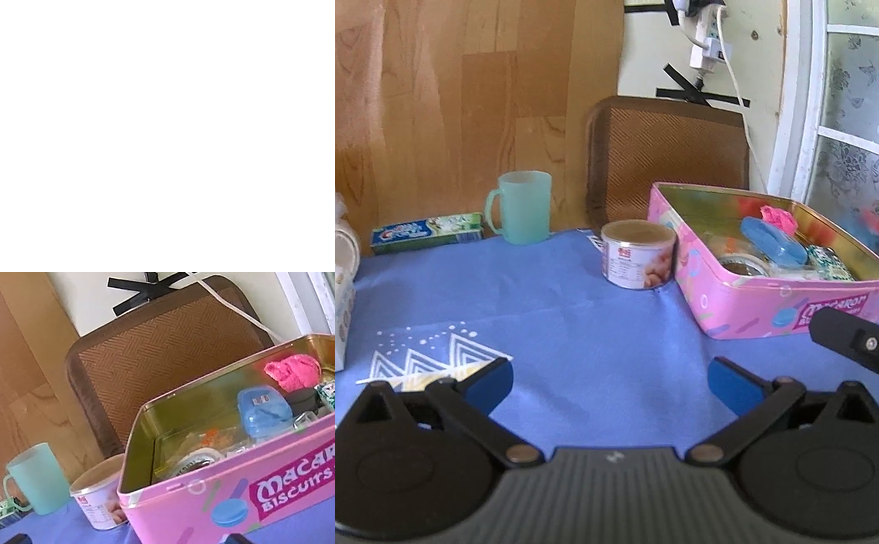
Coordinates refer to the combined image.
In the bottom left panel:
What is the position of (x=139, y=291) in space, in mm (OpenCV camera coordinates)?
(-46, -217, 611)

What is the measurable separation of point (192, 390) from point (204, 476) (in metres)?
0.312

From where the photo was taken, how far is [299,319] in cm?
67.0

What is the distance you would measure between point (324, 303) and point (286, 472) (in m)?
0.519

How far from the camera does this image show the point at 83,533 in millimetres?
377

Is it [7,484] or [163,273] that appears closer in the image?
[7,484]

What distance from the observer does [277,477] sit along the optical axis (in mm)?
243

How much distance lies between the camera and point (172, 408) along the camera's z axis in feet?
1.802

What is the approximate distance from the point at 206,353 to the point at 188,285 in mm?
135

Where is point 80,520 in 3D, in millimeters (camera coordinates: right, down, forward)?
(-113, 145, 419)

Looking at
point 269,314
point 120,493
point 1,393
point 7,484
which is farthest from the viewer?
point 269,314

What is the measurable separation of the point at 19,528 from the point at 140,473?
0.274 metres

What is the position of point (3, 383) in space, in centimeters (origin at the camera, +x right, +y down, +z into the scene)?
(-29.8, -5.2, 58.2)

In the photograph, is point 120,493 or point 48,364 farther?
point 48,364

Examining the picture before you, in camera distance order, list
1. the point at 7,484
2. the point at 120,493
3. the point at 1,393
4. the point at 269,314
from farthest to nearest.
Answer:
1. the point at 269,314
2. the point at 1,393
3. the point at 7,484
4. the point at 120,493

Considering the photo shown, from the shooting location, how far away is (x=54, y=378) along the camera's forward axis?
0.602 meters

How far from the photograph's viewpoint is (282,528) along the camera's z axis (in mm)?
246

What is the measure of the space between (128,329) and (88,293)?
0.105m

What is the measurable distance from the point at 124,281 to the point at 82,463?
1.154 feet

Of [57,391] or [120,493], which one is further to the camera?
[57,391]

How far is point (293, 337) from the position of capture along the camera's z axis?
2.246ft

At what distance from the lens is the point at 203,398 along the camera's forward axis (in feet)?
1.799

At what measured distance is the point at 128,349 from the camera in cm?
59.4
